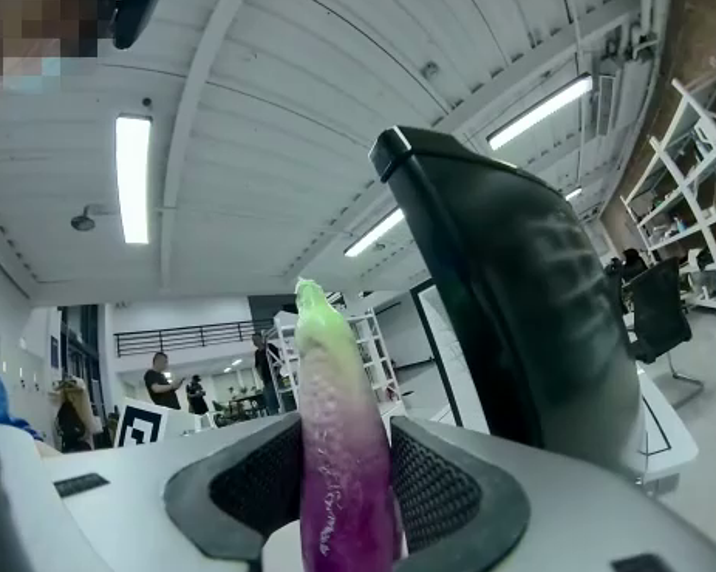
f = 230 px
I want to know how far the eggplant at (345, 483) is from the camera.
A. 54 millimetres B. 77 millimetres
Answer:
B. 77 millimetres
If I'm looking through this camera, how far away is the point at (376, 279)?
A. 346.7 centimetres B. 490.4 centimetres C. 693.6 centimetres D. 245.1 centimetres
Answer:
B. 490.4 centimetres
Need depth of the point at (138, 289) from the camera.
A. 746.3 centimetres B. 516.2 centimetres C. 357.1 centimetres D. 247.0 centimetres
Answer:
D. 247.0 centimetres
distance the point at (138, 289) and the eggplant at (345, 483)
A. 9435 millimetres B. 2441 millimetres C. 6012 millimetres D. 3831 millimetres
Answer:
D. 3831 millimetres
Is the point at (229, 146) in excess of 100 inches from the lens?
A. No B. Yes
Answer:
A. No
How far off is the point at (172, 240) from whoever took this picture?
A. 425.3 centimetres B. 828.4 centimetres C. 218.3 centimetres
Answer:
C. 218.3 centimetres
